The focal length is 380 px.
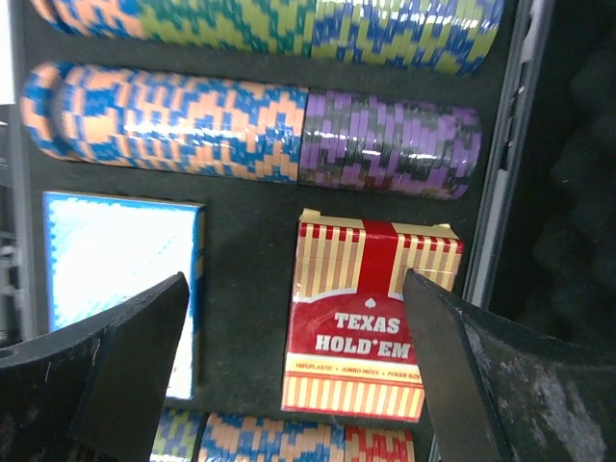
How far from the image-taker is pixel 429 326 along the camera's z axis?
117mm

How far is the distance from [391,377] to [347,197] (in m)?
0.083

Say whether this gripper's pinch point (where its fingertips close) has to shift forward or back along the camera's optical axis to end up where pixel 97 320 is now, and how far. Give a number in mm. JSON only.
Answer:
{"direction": "back", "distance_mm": 52}

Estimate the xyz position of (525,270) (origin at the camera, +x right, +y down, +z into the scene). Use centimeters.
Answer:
(9.2, 1.6, 16.1)

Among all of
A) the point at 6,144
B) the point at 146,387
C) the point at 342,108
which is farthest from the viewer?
the point at 6,144

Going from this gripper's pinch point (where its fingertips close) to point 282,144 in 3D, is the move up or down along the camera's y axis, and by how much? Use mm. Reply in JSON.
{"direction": "up", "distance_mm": 53}

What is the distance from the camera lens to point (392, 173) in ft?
0.482

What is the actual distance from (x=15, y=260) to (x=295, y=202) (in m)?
0.134

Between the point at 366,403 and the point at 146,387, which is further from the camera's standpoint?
the point at 366,403

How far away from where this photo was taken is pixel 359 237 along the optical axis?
0.509ft

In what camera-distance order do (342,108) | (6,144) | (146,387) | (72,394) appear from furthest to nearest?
(6,144)
(342,108)
(146,387)
(72,394)

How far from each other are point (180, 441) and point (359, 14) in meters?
0.197

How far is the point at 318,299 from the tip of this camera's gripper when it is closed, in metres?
0.017

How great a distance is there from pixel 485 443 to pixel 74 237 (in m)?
0.165

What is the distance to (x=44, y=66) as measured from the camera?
0.146m

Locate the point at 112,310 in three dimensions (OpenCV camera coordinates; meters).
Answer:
(-0.056, 0.022, 0.106)

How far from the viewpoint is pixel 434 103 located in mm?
151

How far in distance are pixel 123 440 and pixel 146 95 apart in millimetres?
116

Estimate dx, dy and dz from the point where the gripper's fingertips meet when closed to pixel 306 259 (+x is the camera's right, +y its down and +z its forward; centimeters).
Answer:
(0.4, -0.9, 0.9)

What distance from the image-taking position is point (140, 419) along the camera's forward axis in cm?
10.7

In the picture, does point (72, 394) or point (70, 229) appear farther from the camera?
point (70, 229)

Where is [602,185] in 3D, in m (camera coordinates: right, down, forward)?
(0.108, -0.018, 0.138)

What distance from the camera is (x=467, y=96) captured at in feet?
0.508

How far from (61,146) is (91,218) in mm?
31

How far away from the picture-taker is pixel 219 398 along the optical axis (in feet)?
0.601

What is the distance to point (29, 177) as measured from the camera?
0.537ft
